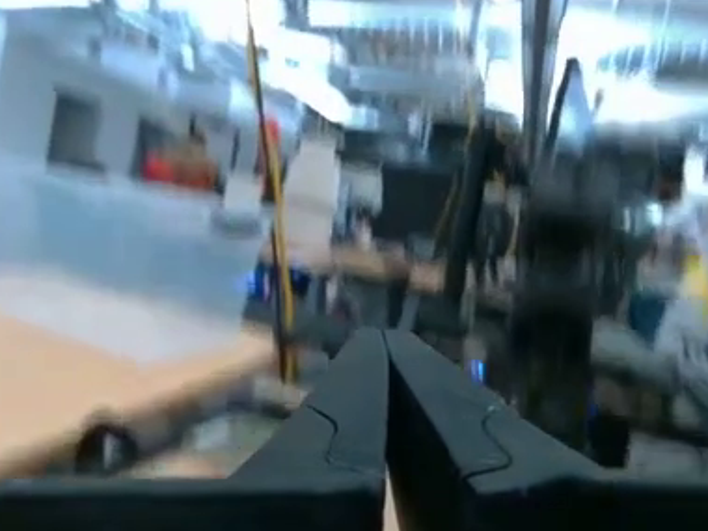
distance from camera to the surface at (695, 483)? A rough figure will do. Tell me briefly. Around 4 cm.
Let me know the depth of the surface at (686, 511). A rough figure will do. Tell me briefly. Somewhere near 4 cm.
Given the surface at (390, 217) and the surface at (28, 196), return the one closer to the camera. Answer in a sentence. The closer one is the surface at (28, 196).
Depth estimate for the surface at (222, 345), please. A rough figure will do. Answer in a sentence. I'd estimate 108 cm.
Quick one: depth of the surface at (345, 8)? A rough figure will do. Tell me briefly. Around 498 cm.
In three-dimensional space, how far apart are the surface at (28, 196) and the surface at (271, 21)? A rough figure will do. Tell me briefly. About 462 cm.
